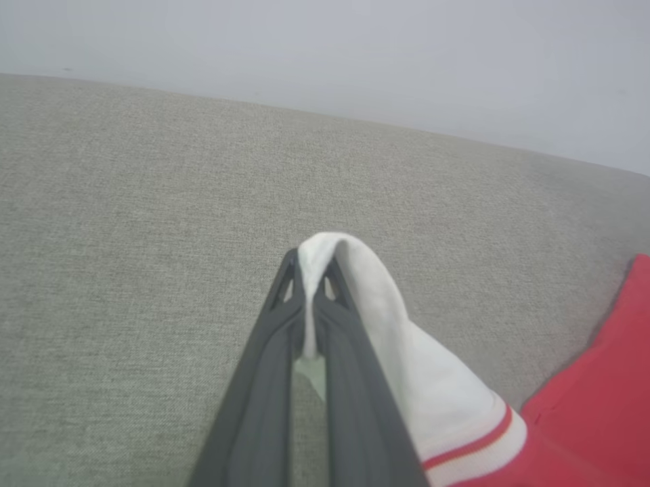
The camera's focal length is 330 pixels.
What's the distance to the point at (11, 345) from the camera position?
15.2 cm.
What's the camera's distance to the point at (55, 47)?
44.1 cm.
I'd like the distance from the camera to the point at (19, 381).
14.5 cm.
